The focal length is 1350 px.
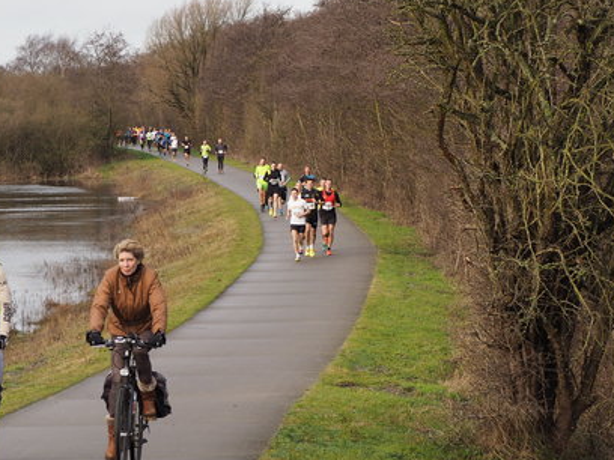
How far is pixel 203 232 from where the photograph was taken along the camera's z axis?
43.7 metres

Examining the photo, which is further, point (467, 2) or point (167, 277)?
point (167, 277)

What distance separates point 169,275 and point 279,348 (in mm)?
16241

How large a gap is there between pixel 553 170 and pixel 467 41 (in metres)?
1.49

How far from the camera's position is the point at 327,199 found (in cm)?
3006

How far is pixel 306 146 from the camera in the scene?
59091 mm

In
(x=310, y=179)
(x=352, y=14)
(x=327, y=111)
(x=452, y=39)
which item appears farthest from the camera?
(x=327, y=111)

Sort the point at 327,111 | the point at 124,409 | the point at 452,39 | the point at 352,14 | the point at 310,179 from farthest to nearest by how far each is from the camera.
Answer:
the point at 327,111 > the point at 352,14 > the point at 310,179 > the point at 452,39 > the point at 124,409

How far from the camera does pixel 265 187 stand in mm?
46919

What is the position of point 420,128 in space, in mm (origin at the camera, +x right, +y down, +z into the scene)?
(2831, -2533, 33812)

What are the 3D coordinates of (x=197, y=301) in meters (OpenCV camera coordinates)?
(-2.00, 1.31, 24.75)

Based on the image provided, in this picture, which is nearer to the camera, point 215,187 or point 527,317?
point 527,317

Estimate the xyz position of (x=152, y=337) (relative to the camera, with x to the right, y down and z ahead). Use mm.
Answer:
(-1157, 808, 10119)

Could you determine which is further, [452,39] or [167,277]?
[167,277]

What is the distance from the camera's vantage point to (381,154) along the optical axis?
45370mm

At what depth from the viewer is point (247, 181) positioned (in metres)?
66.6

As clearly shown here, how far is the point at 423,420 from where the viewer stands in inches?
563

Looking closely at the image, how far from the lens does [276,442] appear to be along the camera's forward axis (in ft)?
39.7

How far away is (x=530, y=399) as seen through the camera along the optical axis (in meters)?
12.3

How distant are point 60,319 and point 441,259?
8492 millimetres

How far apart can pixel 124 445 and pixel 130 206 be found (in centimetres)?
5685

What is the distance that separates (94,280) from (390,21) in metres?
24.6

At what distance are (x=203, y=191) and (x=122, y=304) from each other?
51046 mm
